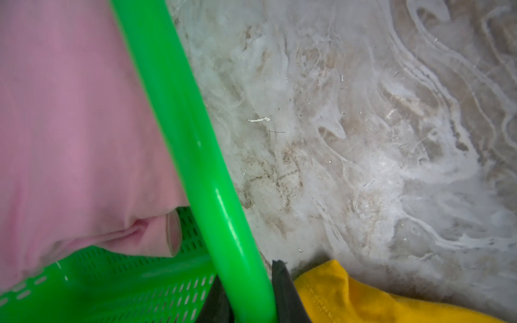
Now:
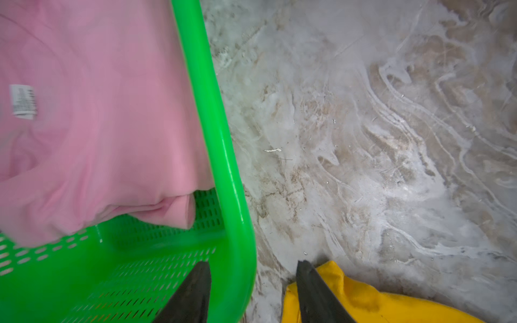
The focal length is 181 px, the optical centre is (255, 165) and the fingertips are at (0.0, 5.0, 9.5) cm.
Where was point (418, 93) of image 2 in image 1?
[457, 36]
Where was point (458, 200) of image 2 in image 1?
[494, 181]
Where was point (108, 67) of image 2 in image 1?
out of view
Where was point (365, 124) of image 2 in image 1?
[382, 81]
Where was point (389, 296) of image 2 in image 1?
[407, 304]
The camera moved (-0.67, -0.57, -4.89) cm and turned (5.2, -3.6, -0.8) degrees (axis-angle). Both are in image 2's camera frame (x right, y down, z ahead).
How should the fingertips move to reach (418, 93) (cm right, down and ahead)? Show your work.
Same point in image 1: (457, 36)
Lens distortion: small
Corrected for the turn = (457, 36) rotated by (-5.2, 3.6, 0.8) degrees = (473, 54)
Shift in x = 473 − 418 = 55 px
Pixels from centre = 473 − 255 = 218 px
Depth = (focal length × move right − pixels from centre × move ahead) ÷ shift = (181 × (-0.67) − 218 × (-4.89)) ÷ 55 = (-121.27 − (-1066.02)) ÷ 55 = 944.75 ÷ 55 = 17.2 cm
Right of the camera ≈ 15.5 cm
Down from the camera ≈ -6.5 cm
Offset = (right, down, depth) − fingertips = (15.5, -6.5, 17.2) − (0.0, 5.0, 9.5) = (15.5, -11.5, 7.7) cm
Between the fingers? no
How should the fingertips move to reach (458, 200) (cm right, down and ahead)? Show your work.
Same point in image 1: (494, 181)
Lens distortion: small
Corrected for the turn = (494, 181) rotated by (-5.2, 3.6, 0.8) degrees = (531, 204)
Shift in x = 531 − 458 = 73 px
Pixels from centre = 531 − 255 = 276 px
Depth = (focal length × move right − pixels from centre × move ahead) ÷ shift = (181 × (-0.67) − 276 × (-4.89)) ÷ 73 = (-121.27 − (-1349.64)) ÷ 73 = 1228.37 ÷ 73 = 16.8 cm
Right of the camera ≈ 18.9 cm
Down from the camera ≈ 3.0 cm
Offset = (right, down, depth) − fingertips = (18.9, 3.0, 16.8) − (0.0, 5.0, 9.5) = (18.9, -2.0, 7.3) cm
Between the fingers? no
